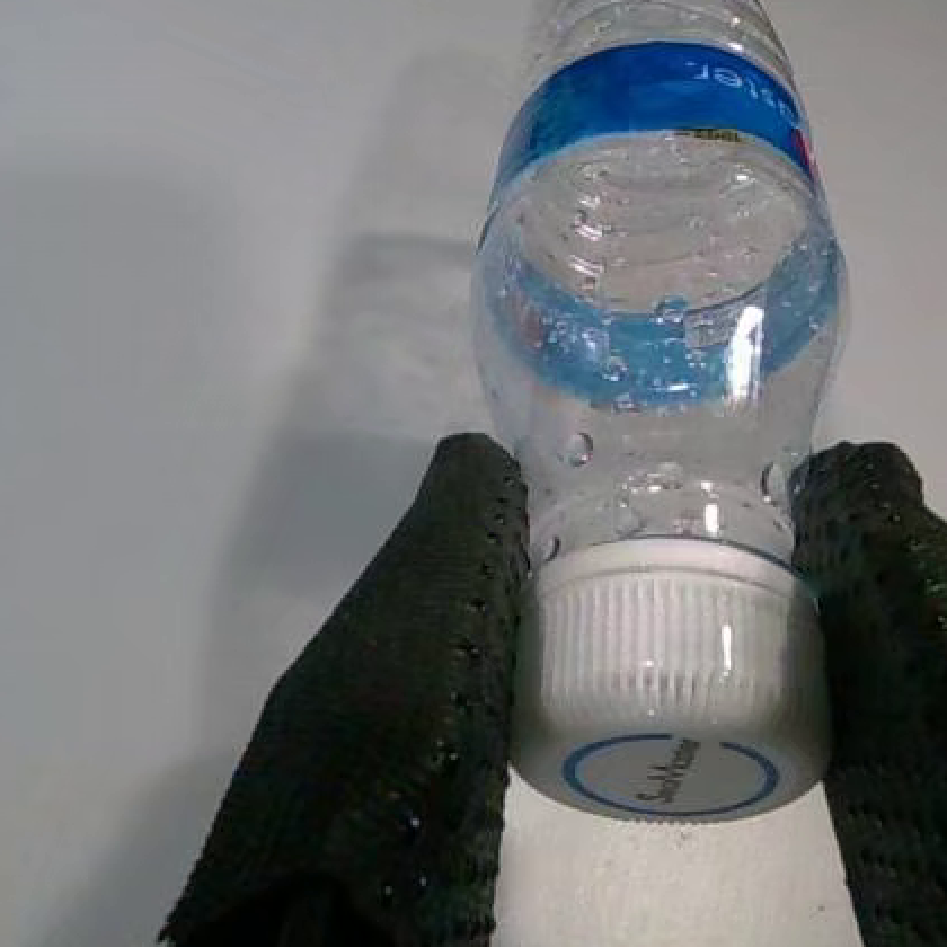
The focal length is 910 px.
Could you tell me the width of the white cap at column 670, row 652 in millimetres? Roughly is fine. 27
Is it the white cap at column 670, row 652 or the bottle at column 661, row 269 that's closer to the camera? white cap
